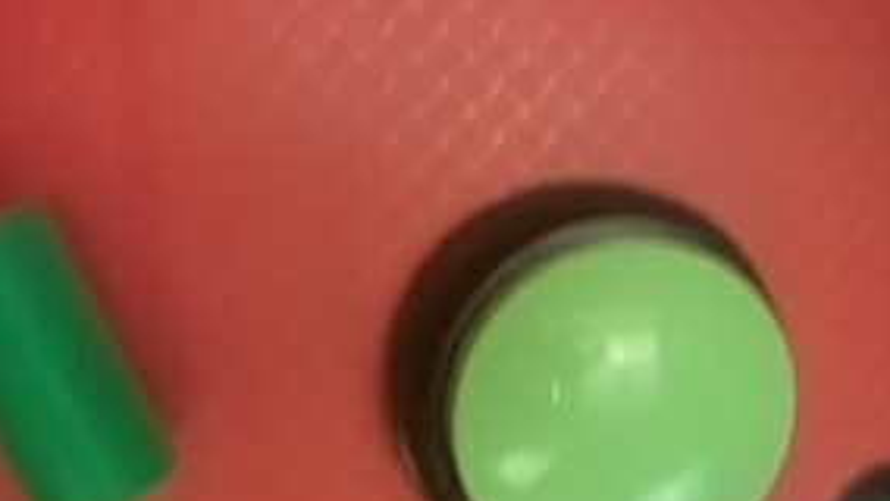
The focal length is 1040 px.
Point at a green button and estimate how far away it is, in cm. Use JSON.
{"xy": [628, 383], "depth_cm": 19.6}
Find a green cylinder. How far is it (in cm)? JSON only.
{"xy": [7, 305], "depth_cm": 18.4}
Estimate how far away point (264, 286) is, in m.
0.215
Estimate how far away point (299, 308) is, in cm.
21.7
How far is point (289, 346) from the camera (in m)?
0.218
